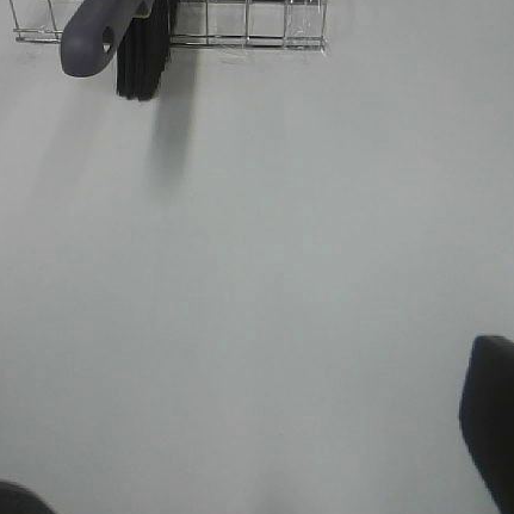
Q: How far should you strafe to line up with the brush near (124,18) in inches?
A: left 2.3
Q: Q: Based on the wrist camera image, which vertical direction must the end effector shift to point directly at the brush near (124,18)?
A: up
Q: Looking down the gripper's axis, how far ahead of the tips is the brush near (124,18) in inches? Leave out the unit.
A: 11.9
